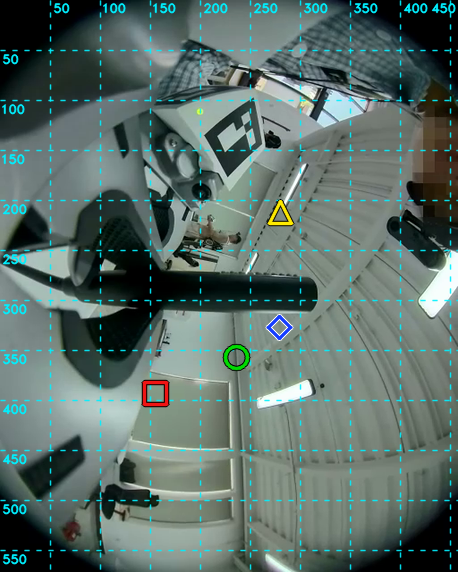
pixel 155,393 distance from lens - 229 centimeters
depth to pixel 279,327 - 248 centimeters
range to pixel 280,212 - 358 centimeters
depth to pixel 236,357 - 357 centimeters
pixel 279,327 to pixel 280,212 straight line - 327 centimeters
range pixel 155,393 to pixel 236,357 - 228 centimeters
